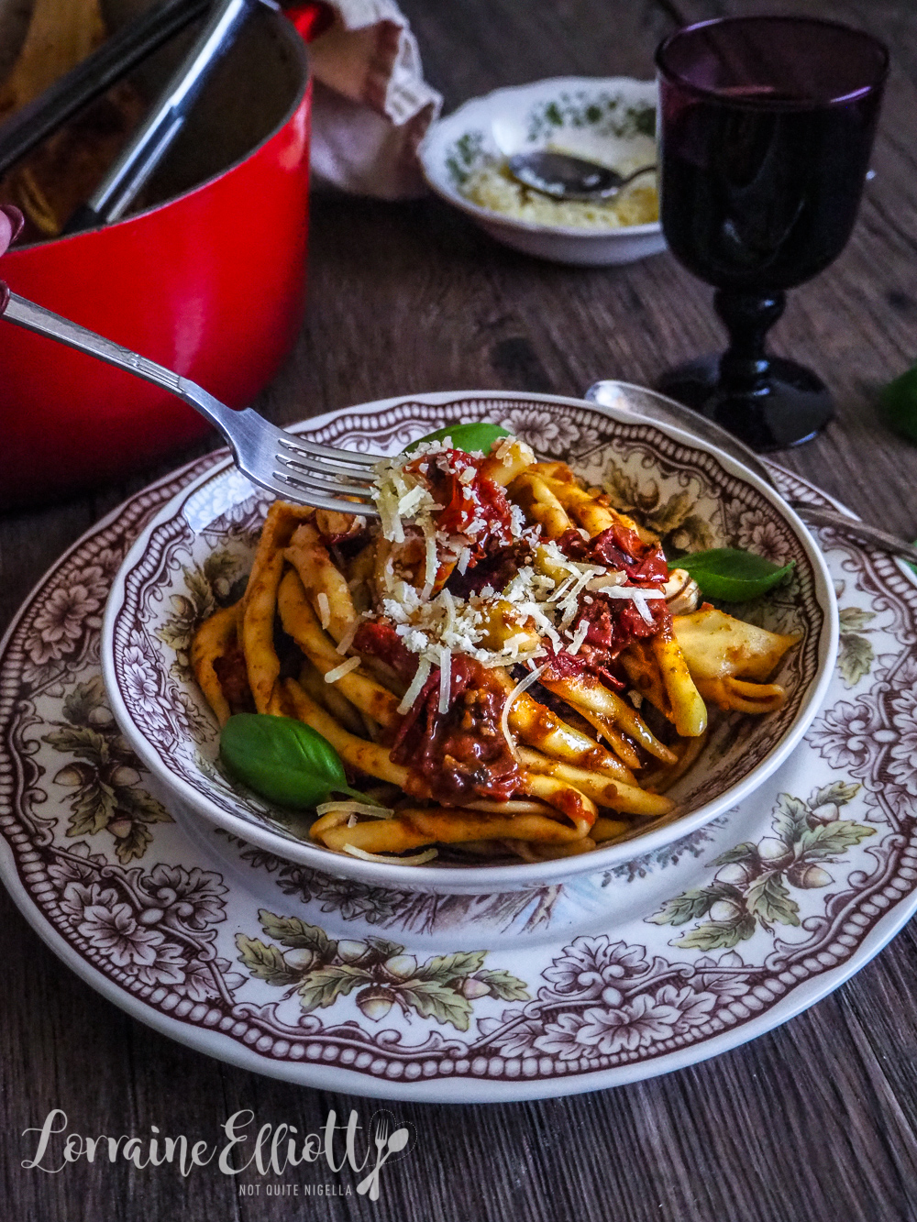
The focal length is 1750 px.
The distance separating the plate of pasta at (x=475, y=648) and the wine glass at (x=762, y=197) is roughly twenty centimetres.
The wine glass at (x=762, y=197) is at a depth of fifty-five centimetres.
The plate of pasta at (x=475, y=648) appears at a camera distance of forty-four centimetres.
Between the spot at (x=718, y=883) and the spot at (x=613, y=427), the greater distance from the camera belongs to the spot at (x=613, y=427).
